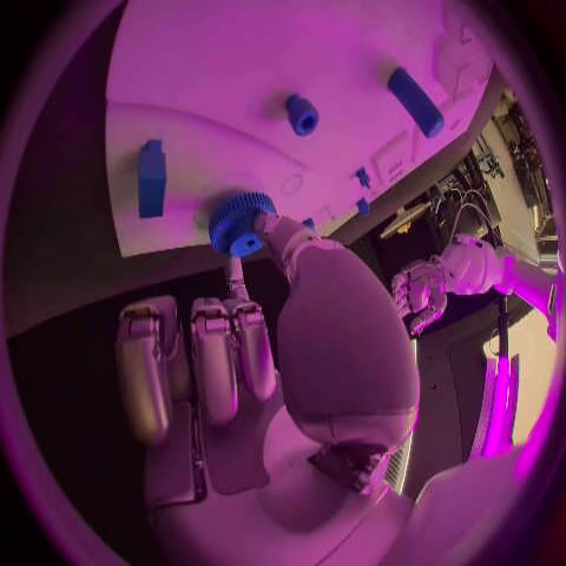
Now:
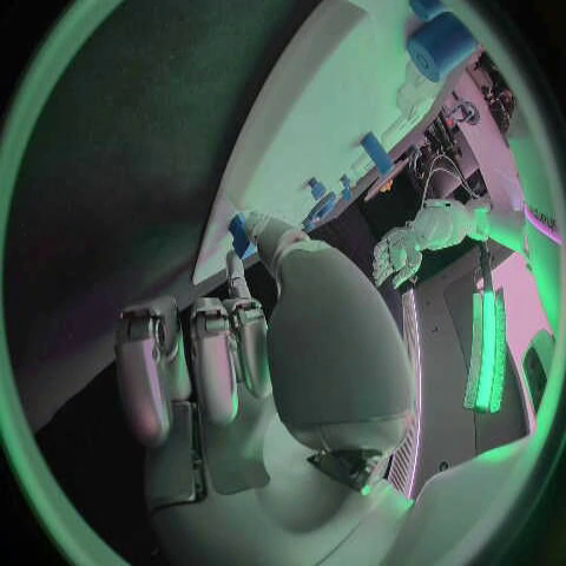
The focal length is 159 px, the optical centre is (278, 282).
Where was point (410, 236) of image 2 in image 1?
[436, 272]
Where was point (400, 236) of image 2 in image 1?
[423, 270]
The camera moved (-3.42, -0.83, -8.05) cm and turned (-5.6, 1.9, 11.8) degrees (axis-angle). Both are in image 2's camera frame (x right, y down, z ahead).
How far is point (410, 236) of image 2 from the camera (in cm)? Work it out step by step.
Match in image 1: (436, 272)
Lens distortion: too large to triangulate
Depth ≈ 30.3 cm
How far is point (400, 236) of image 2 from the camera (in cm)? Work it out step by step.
Match in image 1: (423, 270)
Lens distortion: too large to triangulate
Depth ≈ 32.2 cm
